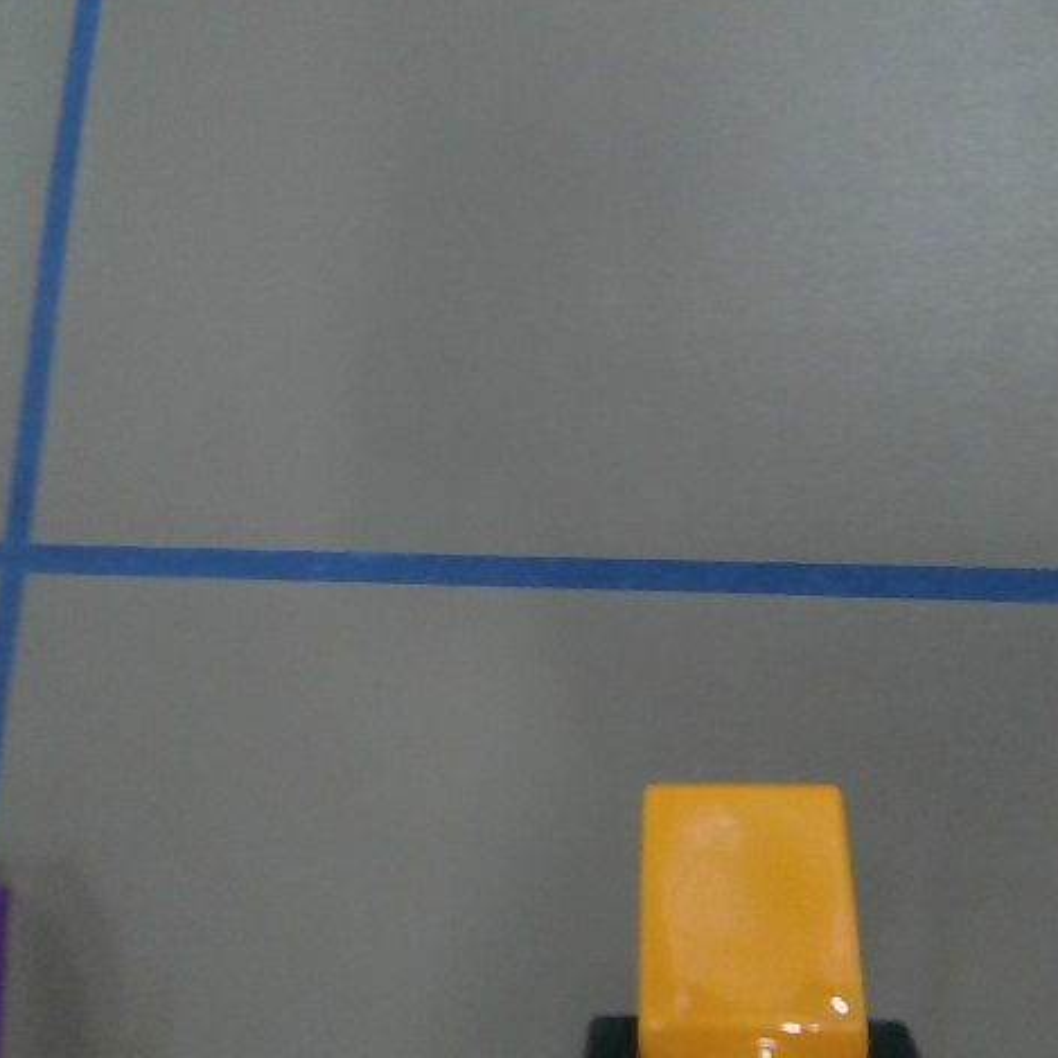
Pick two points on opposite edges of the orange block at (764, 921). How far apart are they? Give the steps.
True size ≈ 3.3 cm
Endpoints: (641, 921), (856, 921)
Size in pixels = 856 − 641 = 215 px
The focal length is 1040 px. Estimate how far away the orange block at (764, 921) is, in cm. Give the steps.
Depth = focal length × true size / size in pixels = 1040 × 3.3 / 215 = 16.0 cm
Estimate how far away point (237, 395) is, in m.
0.348
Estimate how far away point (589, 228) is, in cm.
34.1
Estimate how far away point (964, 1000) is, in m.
0.286
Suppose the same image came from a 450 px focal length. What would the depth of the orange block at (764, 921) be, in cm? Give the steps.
Depth = focal length × true size / size in pixels = 450 × 3.3 / 215 = 6.9 cm
